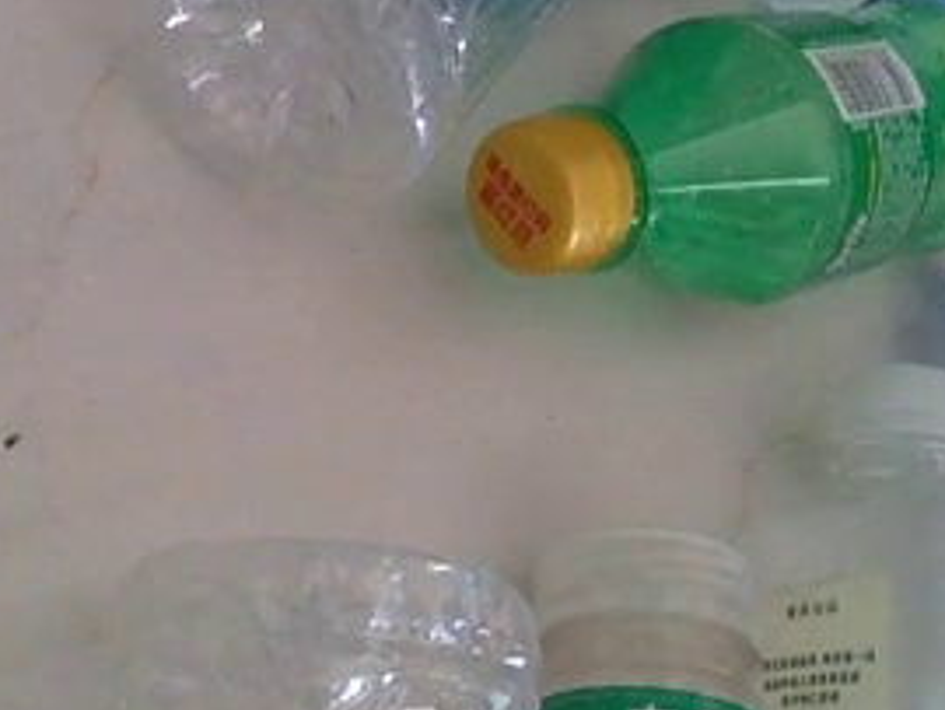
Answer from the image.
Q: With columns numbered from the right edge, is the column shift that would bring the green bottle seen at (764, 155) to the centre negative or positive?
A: positive
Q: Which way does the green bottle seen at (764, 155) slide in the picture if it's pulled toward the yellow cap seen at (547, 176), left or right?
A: left
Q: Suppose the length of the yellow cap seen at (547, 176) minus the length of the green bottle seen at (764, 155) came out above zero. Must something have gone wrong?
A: yes
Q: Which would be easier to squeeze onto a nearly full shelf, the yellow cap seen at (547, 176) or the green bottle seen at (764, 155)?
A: the yellow cap
